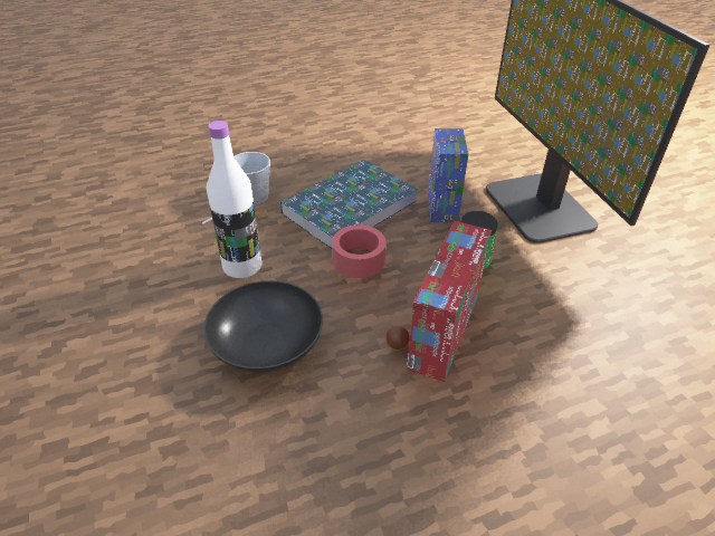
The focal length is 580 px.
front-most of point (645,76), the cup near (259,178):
Point (645,76)
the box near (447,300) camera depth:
83 cm
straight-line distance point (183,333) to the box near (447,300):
46 cm
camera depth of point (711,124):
155 cm
